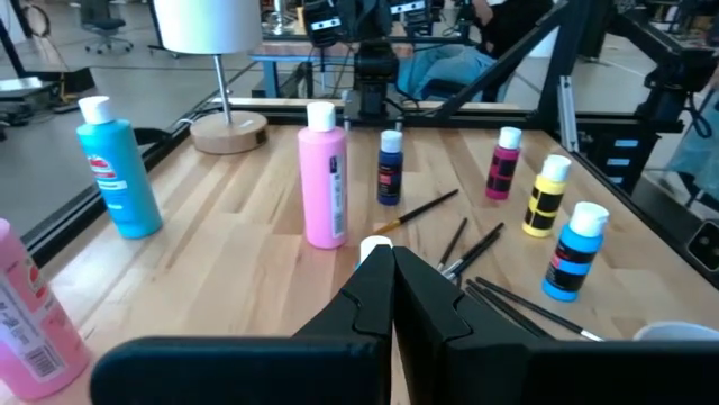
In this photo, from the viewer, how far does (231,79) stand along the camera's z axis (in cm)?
414.4

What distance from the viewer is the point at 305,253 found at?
41.9 cm

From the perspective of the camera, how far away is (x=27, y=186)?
224.8 cm

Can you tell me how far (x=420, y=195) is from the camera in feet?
1.733

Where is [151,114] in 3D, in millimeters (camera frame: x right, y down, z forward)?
(-1882, -816, 3226)

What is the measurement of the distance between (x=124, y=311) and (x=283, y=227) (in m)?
0.188

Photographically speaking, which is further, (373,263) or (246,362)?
(373,263)

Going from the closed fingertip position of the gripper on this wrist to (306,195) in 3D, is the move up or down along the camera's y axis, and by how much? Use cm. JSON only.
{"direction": "up", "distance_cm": 3.1}

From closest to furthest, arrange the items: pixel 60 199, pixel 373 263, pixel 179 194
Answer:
pixel 373 263 → pixel 179 194 → pixel 60 199

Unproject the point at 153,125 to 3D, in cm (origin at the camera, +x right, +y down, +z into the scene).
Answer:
(-173.5, -66.7, 300.8)

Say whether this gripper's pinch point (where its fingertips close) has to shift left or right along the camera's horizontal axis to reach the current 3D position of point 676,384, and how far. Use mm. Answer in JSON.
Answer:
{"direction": "right", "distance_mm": 21}

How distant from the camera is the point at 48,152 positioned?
2657 mm

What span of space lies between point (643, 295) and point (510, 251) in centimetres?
13.2

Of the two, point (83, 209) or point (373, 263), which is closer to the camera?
point (373, 263)

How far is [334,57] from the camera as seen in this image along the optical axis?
1654 mm

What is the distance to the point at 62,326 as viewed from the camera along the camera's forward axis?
27.1cm

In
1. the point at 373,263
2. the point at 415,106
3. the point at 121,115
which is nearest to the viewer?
the point at 373,263

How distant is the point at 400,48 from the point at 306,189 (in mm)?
1409

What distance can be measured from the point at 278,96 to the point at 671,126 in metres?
1.537

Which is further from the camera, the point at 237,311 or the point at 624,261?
the point at 624,261

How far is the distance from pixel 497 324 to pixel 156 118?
3633mm

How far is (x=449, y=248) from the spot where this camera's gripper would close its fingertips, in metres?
0.328

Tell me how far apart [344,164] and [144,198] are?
244mm

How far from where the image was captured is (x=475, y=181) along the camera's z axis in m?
0.566

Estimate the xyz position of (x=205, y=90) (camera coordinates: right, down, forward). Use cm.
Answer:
(-165.8, -121.6, 382.9)

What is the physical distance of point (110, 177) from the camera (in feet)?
1.282

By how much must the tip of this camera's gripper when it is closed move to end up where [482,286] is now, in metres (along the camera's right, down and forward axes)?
(0.115, 0.064, 0.267)
